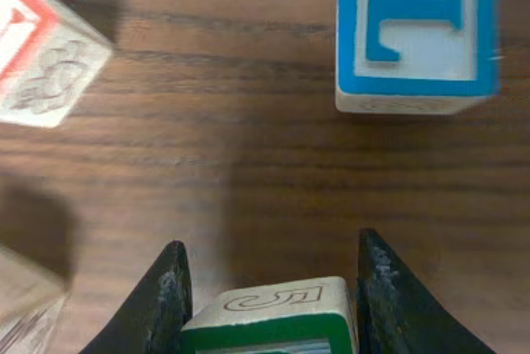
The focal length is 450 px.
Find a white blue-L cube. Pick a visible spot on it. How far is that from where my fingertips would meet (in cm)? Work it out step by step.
Where the fingertips would meet: pixel (258, 278), depth ~ 9.5 cm
White blue-L cube: pixel (416, 64), depth ~ 8.9 cm
Forward = object depth - fingertip depth = 8.9 - 9.5 = -0.6 cm
Right of the fingertips ~ 3.1 cm
Down from the fingertips ~ -4.4 cm
Straight-line distance = sqrt(forward**2 + right**2 + down**2) = sqrt((-0.6)**2 + 3.1**2 + (-4.4)**2) = 5.4 cm
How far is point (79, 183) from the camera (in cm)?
12.9
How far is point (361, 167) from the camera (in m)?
0.12
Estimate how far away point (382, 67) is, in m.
0.09
